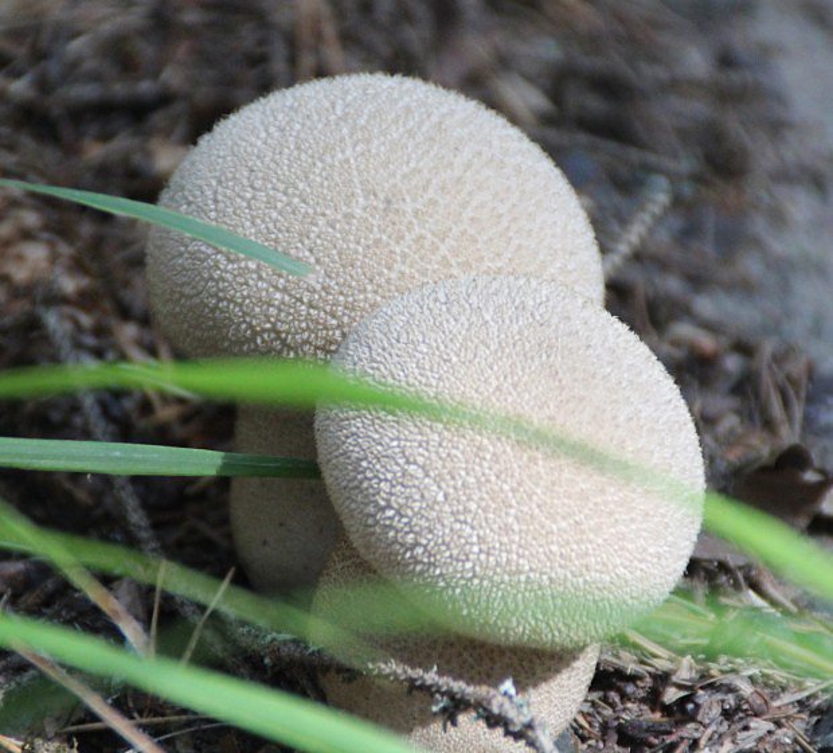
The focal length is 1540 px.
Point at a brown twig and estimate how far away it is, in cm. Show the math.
Position in the image: (640, 223)
Opposite edges: (605, 277), (667, 178)
Size in the image = sqrt((667 - 605)**2 + (277 - 178)**2) = 117 px
Physical size ~ 1.8 cm
Depth = focal length * physical size / size in the image = 1540 * 1.8 / 117 = 23.7 cm
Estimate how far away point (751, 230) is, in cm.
24.3
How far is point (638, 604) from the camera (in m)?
0.148
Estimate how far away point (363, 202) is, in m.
0.165
